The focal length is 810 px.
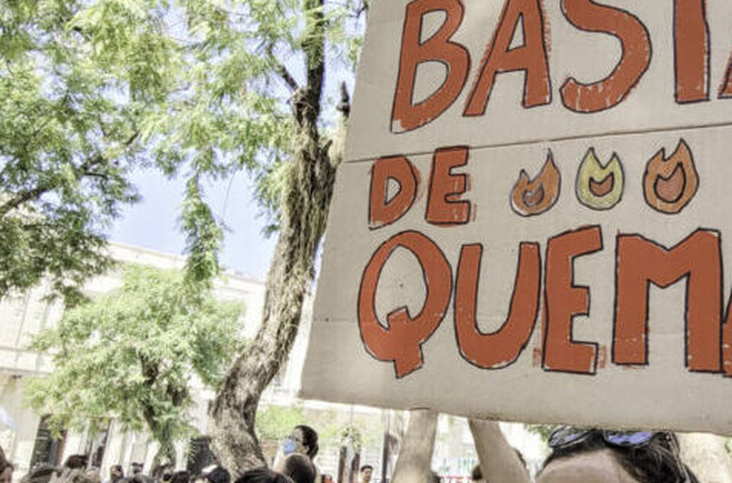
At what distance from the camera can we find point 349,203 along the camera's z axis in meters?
1.90

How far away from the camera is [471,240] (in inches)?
64.4

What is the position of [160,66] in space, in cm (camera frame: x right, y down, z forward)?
(-205, -179, 871)

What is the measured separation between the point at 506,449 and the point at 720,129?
4.22 ft

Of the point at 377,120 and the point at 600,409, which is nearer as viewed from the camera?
the point at 600,409

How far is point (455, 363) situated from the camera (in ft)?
5.18

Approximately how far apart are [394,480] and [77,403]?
29040 millimetres

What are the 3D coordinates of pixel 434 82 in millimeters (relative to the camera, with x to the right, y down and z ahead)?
(163, -368, 1862)

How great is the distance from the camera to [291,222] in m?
9.13

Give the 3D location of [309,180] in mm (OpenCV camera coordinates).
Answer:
(-582, -678, 9193)

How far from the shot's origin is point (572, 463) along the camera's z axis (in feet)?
5.34

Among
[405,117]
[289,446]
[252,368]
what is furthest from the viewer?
[252,368]

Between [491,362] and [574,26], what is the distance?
712mm

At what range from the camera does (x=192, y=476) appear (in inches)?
553

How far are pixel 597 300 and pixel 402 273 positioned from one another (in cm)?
46

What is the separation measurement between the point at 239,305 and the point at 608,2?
29679mm

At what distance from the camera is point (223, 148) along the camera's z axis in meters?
8.80

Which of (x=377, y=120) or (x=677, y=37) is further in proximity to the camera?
(x=377, y=120)

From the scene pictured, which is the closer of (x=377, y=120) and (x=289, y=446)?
(x=377, y=120)

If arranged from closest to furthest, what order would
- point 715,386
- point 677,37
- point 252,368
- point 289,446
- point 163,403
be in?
point 715,386
point 677,37
point 289,446
point 252,368
point 163,403

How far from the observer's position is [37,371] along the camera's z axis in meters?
36.5

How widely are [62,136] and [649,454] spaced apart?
44.2 feet

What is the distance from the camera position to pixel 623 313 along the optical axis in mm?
1373
